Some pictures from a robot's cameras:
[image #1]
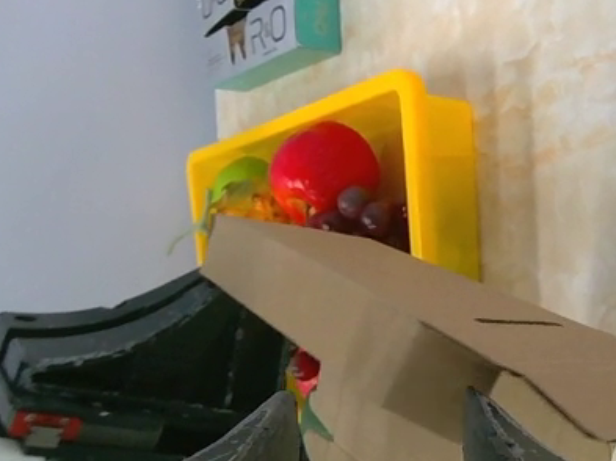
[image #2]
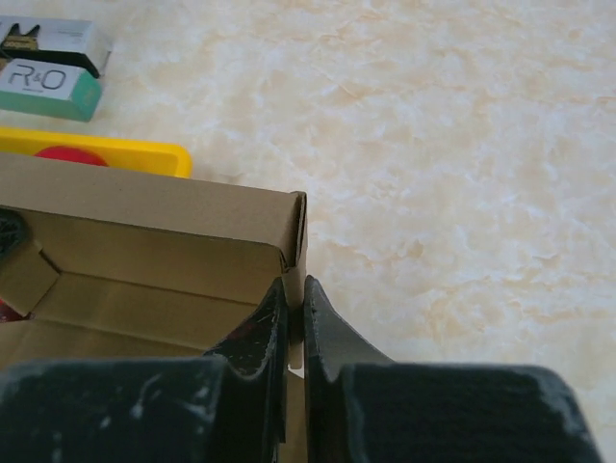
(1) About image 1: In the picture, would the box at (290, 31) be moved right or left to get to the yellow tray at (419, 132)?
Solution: Right.
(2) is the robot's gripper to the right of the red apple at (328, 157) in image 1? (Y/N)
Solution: Y.
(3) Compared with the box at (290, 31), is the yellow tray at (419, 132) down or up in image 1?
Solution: Down.
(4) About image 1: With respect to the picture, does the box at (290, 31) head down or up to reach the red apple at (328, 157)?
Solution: Down.
